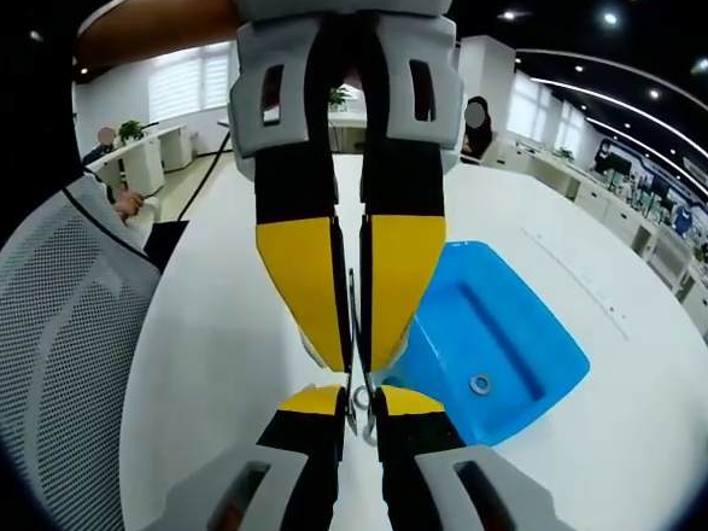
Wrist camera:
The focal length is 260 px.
Answer this for the image: the container at column 543, row 363 closer to the camera than the point at column 521, row 167? Write 1 for yes and 0 for no.
Answer:
1
distance from camera to the point at column 199, row 157? Round it. Spell it out.
Answer:
three hundred sixty-six centimetres
How far into the scene is the point at column 521, row 348, counting from the camera? Round it. Spell it out.
Answer:
eighteen centimetres
Could you check if the point at column 404, row 58 is closer to the camera than 2.9 centimetres? Write 1 for yes and 0 for no.
Answer:
0
What's the 3D distance the point at column 503, row 122 to the container at column 543, row 363? Round it. Spell it out.
Answer:
four hundred eighty-four centimetres
I need to know if the point at column 419, row 407 is closer than 10 centimetres to the camera. Write 1 for yes and 0 for no.
Answer:
1
